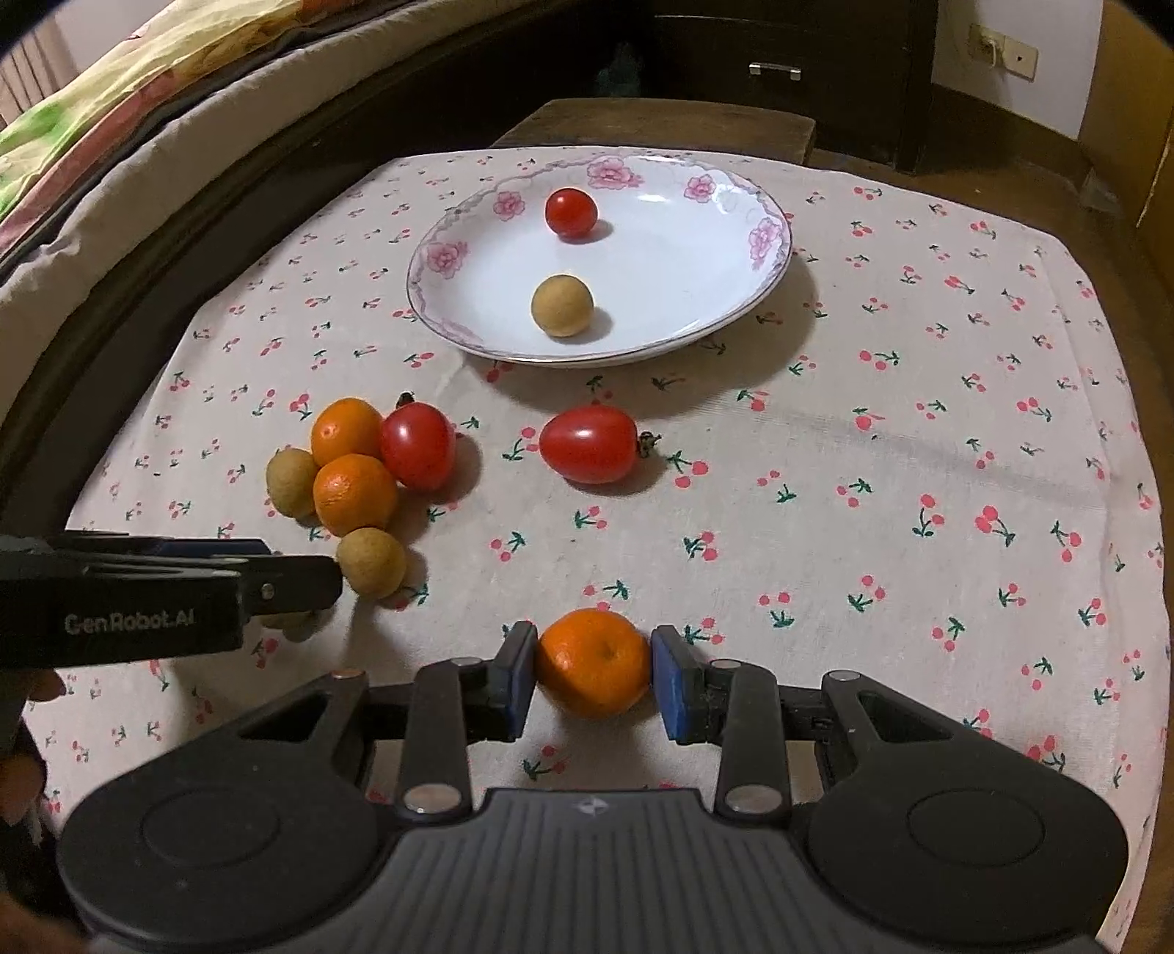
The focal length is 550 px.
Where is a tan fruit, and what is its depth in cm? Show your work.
Location: (563, 304)
Edges: (534, 321), (590, 293)
Span in the image = sqrt((590 - 534)^2 + (321 - 293)^2) = 63 px
Real span: about 2.7 cm
Distance = focal length * real span / span in the image = 550 * 2.7 / 63 = 23.6 cm
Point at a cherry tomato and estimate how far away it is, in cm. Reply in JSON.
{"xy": [571, 213], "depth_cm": 26.6}
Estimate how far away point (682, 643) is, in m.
0.124
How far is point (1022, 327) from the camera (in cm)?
21.2
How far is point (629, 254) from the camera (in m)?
0.269
